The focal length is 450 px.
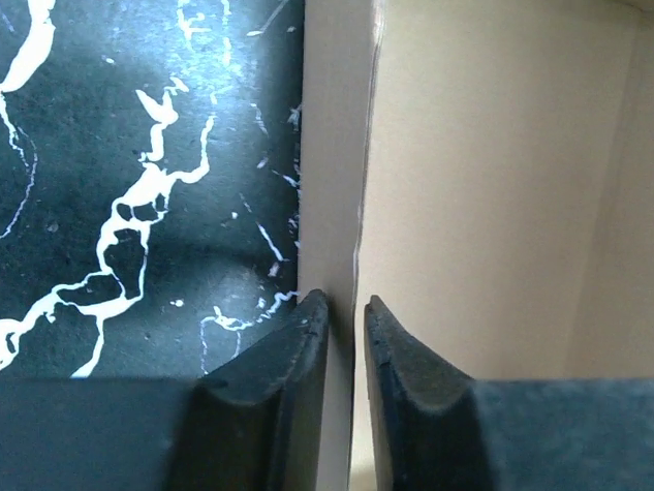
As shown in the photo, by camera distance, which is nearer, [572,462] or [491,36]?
[572,462]

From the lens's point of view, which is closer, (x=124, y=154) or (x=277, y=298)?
(x=124, y=154)

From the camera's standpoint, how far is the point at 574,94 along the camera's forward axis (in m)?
0.20

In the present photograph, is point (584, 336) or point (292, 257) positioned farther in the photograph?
point (584, 336)

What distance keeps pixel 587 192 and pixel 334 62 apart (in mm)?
160

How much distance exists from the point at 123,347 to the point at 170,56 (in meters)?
0.10

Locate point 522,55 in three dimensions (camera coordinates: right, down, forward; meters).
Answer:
(0.085, -0.082, 0.188)

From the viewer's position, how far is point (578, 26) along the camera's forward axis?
0.636 feet

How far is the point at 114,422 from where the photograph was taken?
32 millimetres

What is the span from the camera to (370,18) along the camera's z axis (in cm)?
11.7

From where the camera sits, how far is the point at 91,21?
136mm

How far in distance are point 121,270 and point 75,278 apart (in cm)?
1.4

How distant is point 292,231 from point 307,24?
0.247 feet

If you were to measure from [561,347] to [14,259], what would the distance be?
26.2 centimetres

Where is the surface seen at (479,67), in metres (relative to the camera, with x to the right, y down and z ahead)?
(0.064, -0.074, 0.183)

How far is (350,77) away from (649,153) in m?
0.17

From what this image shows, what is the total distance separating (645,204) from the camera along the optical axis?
0.21m

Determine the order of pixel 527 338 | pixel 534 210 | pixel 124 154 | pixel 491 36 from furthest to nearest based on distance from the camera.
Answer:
pixel 527 338, pixel 534 210, pixel 491 36, pixel 124 154

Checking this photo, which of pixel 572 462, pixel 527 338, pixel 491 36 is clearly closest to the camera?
pixel 572 462

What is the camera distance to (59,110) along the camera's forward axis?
14.0 cm

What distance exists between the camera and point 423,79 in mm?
176

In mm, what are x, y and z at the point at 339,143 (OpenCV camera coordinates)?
(4, -31, 135)

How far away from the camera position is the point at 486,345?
0.755 feet
